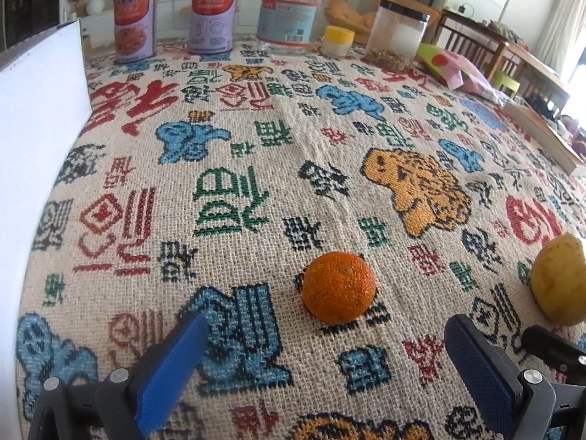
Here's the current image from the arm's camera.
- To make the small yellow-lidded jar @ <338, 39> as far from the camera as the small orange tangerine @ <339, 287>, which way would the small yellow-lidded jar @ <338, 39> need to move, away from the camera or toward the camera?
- toward the camera
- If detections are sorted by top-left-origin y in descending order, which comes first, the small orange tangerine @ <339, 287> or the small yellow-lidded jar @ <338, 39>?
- the small orange tangerine
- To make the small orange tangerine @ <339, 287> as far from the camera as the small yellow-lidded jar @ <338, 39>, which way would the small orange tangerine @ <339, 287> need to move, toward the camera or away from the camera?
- away from the camera
